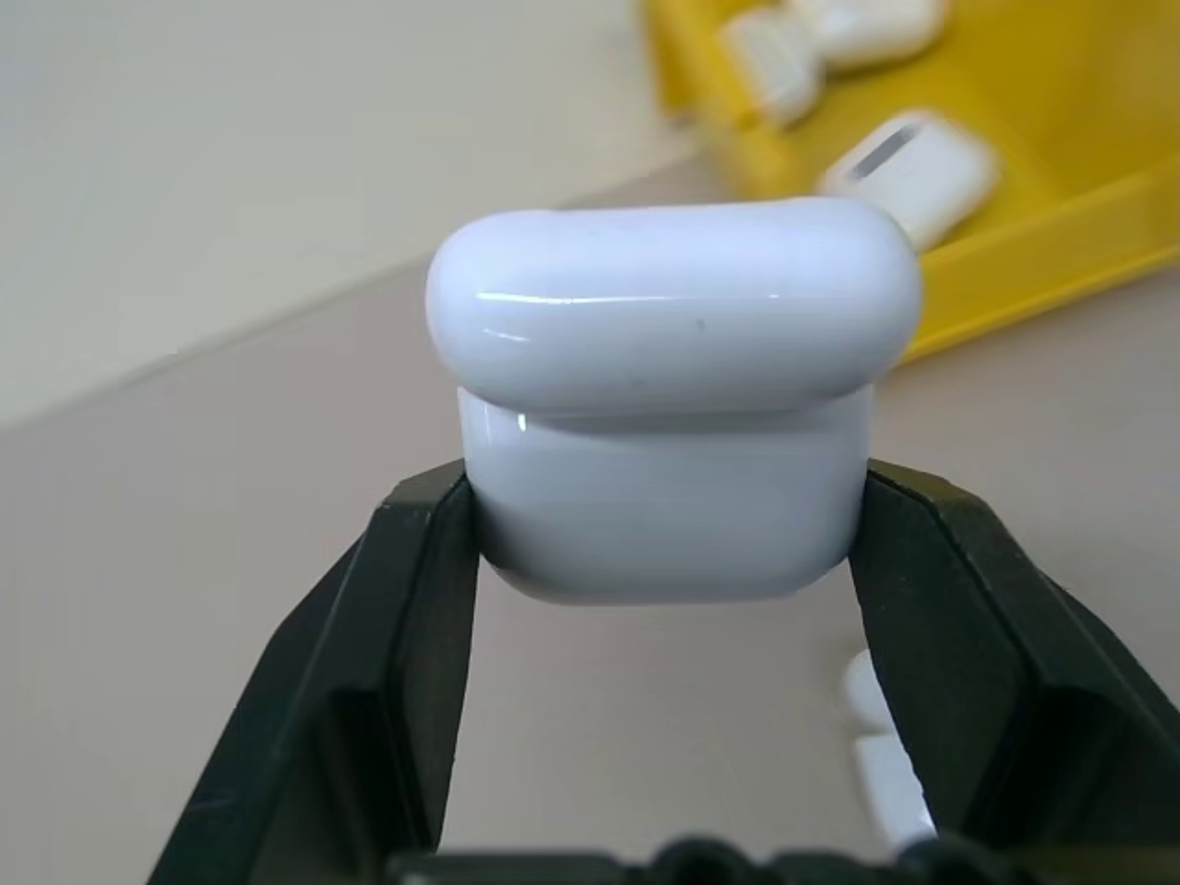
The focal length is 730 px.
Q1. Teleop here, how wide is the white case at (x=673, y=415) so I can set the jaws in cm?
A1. 4.6 centimetres.

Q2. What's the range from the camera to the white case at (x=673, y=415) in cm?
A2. 8.0 centimetres.

